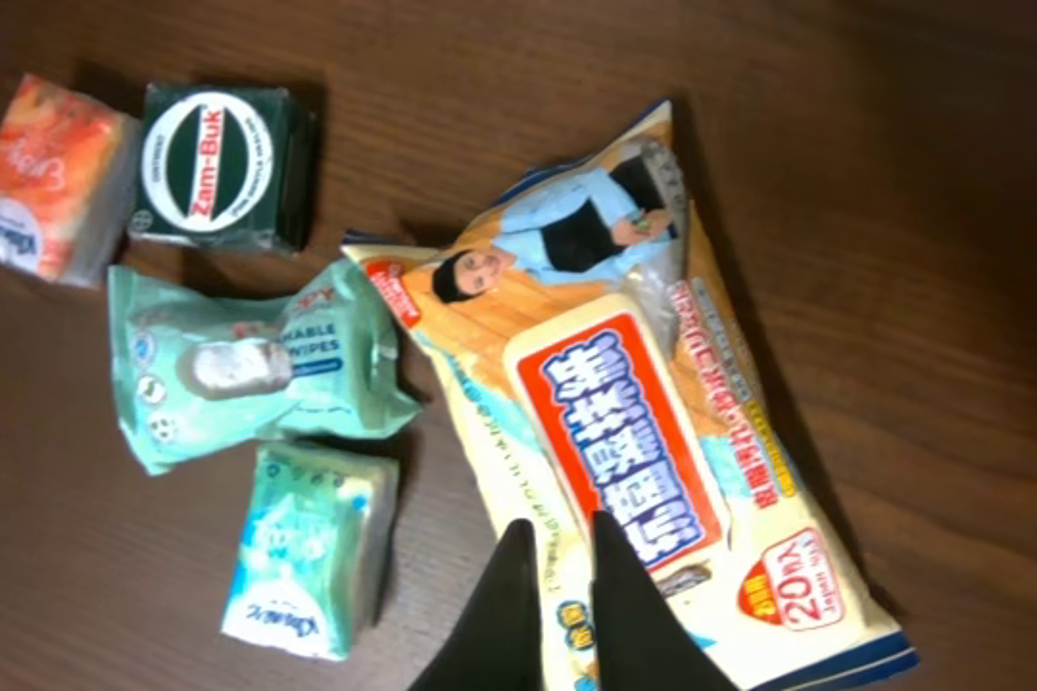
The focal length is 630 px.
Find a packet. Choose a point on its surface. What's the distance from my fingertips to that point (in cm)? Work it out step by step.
Where the fingertips would meet: at (544, 571), depth ~ 9.5 cm
Packet: at (565, 315), depth ~ 20.5 cm
Forward = object depth - fingertip depth = 20.5 - 9.5 = 11.0 cm
Right of the fingertips ~ 0.7 cm
Down from the fingertips ~ -4.4 cm
Distance = sqrt(forward**2 + right**2 + down**2) = sqrt(11.0**2 + 0.7**2 + (-4.4)**2) = 11.9 cm
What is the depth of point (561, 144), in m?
0.256
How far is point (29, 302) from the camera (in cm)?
27.5
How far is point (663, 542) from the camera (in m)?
0.205
